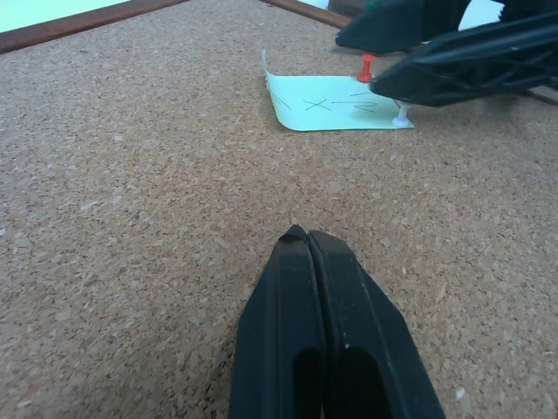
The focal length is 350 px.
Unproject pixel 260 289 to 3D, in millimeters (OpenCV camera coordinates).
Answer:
(-4, 18, 80)

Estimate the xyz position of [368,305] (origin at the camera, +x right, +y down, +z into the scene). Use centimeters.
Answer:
(1.7, 1.8, 6.8)

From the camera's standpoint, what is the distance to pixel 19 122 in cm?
13.4

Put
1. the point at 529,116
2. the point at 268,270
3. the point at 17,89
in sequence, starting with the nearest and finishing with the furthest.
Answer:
the point at 268,270, the point at 17,89, the point at 529,116

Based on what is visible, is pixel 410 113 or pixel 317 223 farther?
pixel 410 113

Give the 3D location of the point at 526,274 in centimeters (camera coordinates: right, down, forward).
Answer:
(8.0, 2.0, 11.0)

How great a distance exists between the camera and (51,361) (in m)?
0.079

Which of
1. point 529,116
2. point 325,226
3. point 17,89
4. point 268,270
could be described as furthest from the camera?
point 529,116

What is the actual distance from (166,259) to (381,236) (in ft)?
0.226

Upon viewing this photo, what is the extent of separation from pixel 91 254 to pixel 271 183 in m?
0.062

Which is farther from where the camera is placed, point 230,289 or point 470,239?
point 470,239

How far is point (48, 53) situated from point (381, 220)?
18.3cm

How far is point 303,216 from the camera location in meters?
0.117

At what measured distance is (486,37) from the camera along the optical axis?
13.5cm

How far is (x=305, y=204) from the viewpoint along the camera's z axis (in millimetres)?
121

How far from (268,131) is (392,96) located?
2.22 inches

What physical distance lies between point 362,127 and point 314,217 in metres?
0.061

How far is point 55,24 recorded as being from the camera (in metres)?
0.191

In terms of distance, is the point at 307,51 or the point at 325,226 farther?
the point at 307,51

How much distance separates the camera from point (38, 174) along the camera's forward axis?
117 millimetres

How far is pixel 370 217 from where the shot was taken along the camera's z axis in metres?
0.120

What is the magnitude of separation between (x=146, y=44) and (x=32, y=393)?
177 millimetres

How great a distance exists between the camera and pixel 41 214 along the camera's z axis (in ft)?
0.349
